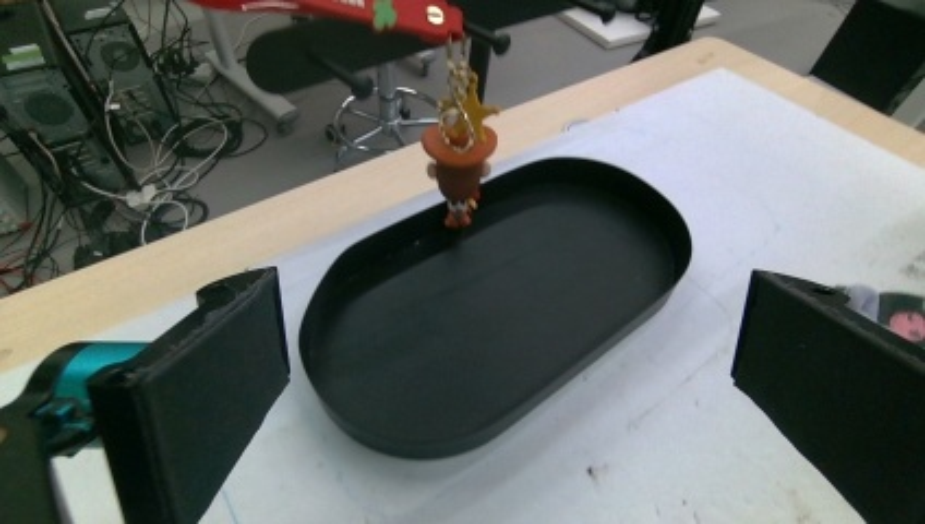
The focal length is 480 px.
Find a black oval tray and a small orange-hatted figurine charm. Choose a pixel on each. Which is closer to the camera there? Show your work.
Black oval tray: at (457, 319), depth ≈ 32.8 cm
Small orange-hatted figurine charm: at (457, 140), depth ≈ 25.0 cm
Comparison: 25.0 < 32.8
Closer: small orange-hatted figurine charm
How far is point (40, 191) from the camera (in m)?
1.234
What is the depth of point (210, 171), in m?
1.365
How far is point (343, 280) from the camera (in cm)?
33.0
